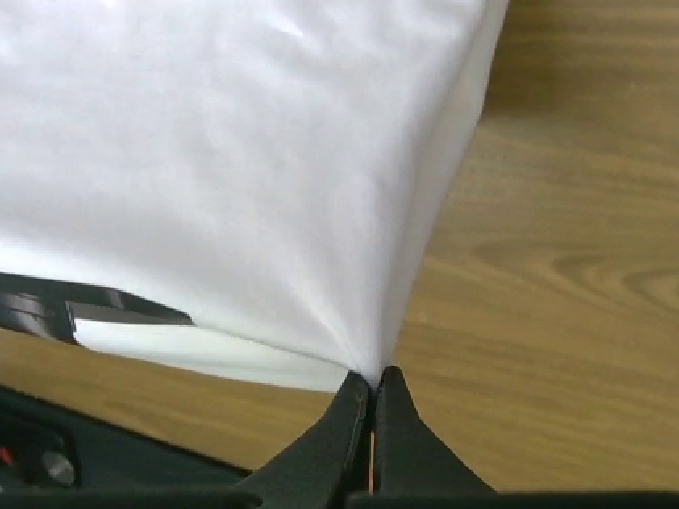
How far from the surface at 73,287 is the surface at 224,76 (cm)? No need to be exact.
9cm

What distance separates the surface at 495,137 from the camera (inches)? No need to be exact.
10in

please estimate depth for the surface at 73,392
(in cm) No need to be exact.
46cm

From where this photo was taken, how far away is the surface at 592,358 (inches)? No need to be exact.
11in

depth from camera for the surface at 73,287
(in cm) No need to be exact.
17cm

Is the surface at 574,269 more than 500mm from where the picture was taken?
no

